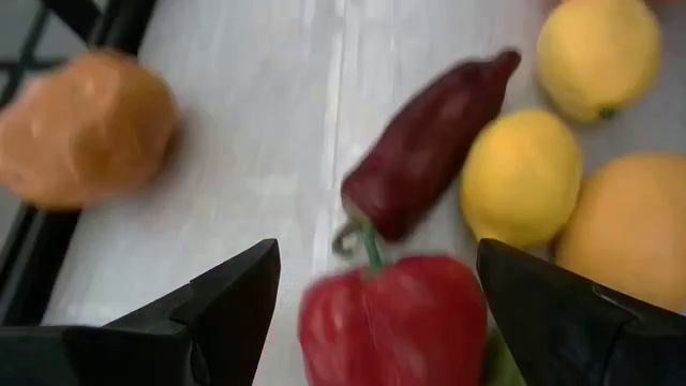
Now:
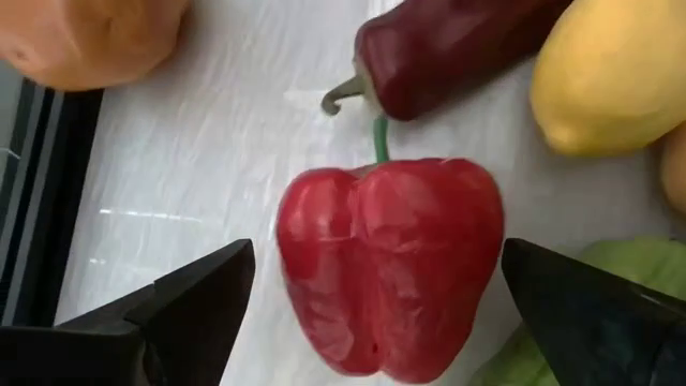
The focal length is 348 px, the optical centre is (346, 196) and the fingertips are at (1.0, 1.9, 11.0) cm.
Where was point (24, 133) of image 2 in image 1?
out of view
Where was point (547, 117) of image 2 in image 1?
[476, 222]
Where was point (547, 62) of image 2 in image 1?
[469, 184]
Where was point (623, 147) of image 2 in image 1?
[531, 241]
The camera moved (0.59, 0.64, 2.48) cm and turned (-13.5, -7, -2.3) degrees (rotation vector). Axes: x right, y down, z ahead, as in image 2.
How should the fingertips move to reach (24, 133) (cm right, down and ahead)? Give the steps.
In image 1: out of view, so can't triangulate
Depth by eye ≈ 17.2 cm
Right of the camera ≈ -16.2 cm
Down from the camera ≈ -3.2 cm
From the fingertips = (right, down, depth) - fingertips = (-16.2, -3.2, 17.2) - (1.0, 1.9, 11.0) = (-17.2, -5.1, 6.2) cm
Between the fingers? no
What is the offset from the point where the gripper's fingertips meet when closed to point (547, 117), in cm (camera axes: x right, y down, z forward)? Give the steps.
In image 1: (476, 222)
Lens distortion: small
With the camera's turn undone = (476, 222) rotated by (13.5, 7, 2.3) degrees = (529, 145)
Parallax in y = 145 - 117 = 28 px
Pixels from centre = 145 - 196 = -51 px
Depth = (focal length * move down - pixels from centre * move ahead) / parallax = (348 * 0.64 - (-51) * 2.48) / 28 = (222.72 - (-126.48)) / 28 = 349.2 / 28 = 12.5 cm
Right of the camera = (x - centre x) * depth / focal length = (547 - 346) * 12.5 / 348 = 7.2 cm
Down from the camera = (y - centre y) * depth / focal length = (117 - 196) * 12.5 / 348 = -2.8 cm
From the fingertips = (right, down, depth) - fingertips = (7.2, -2.8, 12.5) - (1.0, 1.9, 11.0) = (6.2, -4.7, 1.5) cm
Between the fingers? no
